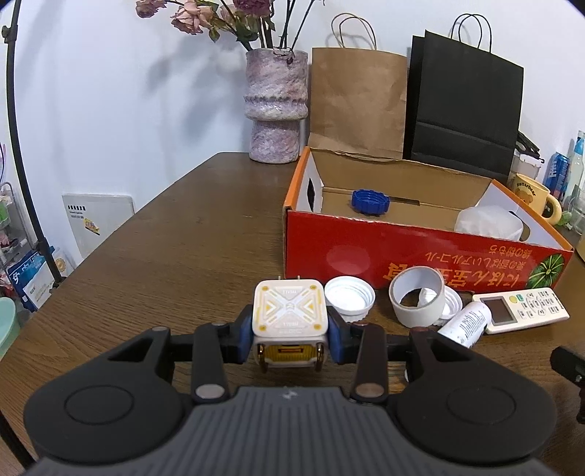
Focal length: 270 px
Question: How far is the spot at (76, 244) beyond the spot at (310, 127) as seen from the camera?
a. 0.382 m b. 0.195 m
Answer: a

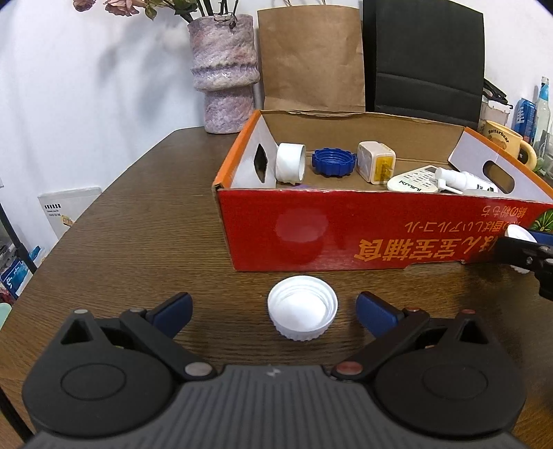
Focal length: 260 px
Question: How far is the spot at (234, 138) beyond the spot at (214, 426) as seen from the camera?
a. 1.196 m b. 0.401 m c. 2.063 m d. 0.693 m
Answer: b

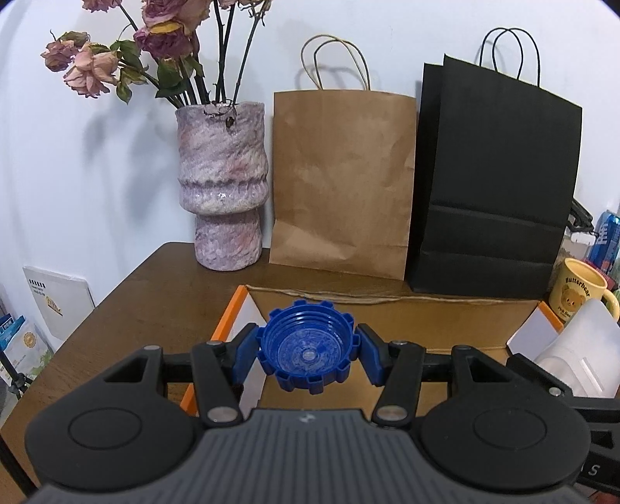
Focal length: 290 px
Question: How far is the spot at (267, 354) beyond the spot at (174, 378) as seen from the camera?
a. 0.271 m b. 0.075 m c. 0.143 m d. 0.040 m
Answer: d

